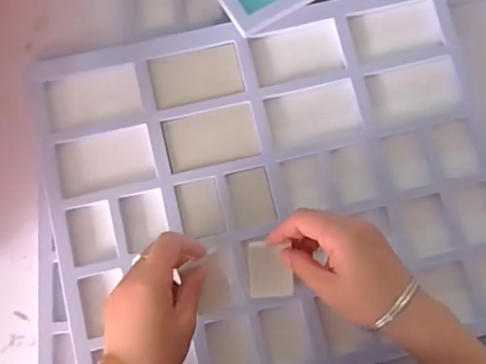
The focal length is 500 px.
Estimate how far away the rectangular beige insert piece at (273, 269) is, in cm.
44.8
